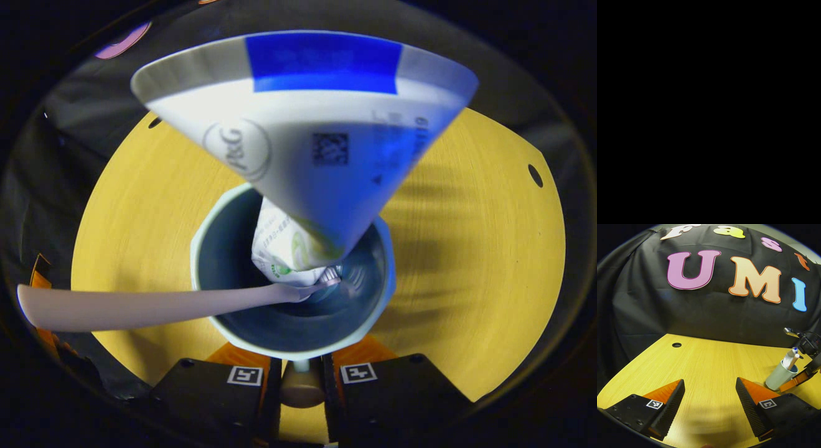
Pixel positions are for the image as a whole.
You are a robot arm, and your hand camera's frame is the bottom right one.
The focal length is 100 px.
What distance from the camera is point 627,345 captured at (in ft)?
1.964

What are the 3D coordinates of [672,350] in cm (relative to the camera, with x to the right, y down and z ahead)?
(-18.9, 8.5, 48.9)

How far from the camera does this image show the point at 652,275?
425mm

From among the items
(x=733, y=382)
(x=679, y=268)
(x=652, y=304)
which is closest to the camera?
(x=733, y=382)

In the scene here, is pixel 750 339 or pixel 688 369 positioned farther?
pixel 750 339

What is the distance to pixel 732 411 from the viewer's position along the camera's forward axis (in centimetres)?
20.4

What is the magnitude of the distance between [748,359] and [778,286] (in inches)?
21.75

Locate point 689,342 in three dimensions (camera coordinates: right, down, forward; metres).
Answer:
(-0.116, 0.046, 0.593)

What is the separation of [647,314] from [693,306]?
31.5cm

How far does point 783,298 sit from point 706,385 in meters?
0.706

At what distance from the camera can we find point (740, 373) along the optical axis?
0.376 meters

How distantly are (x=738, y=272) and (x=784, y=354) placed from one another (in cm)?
67.9

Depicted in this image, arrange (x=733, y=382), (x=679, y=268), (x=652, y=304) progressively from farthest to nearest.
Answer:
(x=652, y=304) > (x=679, y=268) > (x=733, y=382)

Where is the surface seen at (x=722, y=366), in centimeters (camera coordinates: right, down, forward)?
(5.9, 15.3, 41.5)

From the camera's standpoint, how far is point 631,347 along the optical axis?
614mm

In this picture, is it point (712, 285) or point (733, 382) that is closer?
point (733, 382)

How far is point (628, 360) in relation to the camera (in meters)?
0.670

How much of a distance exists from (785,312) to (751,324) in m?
0.283

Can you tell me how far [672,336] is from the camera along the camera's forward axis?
0.655 metres

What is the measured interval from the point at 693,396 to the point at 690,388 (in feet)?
0.118

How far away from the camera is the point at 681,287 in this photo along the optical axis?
481 millimetres

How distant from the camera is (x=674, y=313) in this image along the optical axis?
0.573m

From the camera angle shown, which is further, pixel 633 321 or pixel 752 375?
pixel 633 321
